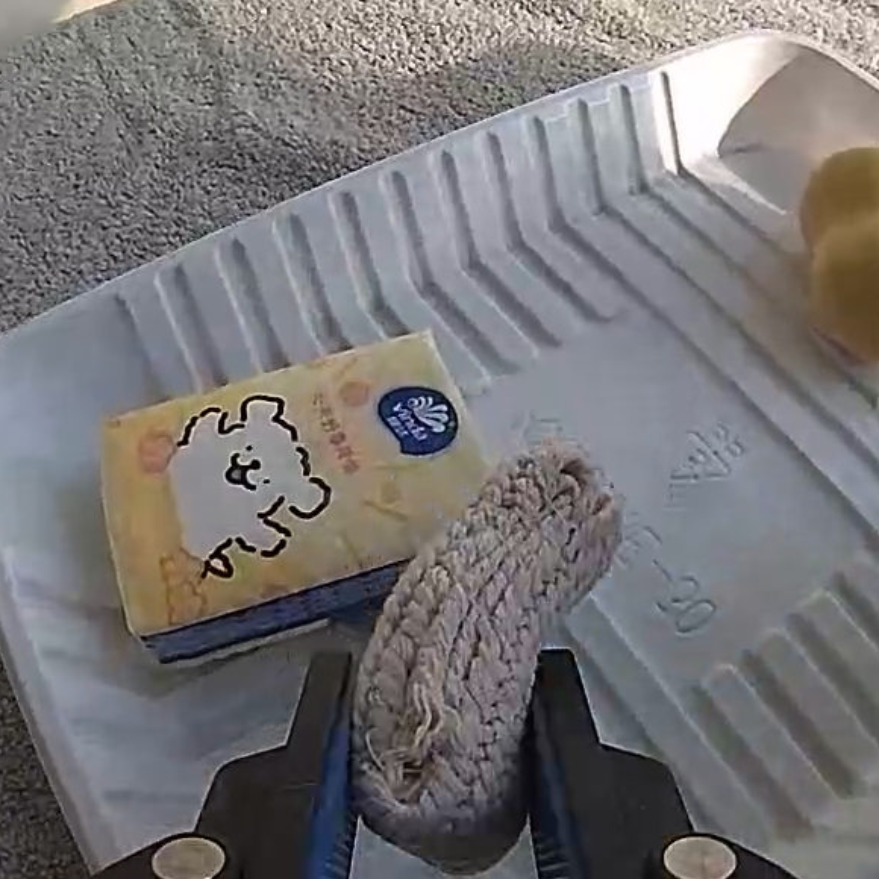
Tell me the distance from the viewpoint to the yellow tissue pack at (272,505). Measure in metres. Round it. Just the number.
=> 0.17
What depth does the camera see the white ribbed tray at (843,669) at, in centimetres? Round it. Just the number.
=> 18
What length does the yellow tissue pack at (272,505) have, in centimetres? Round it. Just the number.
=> 7
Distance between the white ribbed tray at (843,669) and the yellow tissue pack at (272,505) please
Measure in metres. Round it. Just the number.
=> 0.12
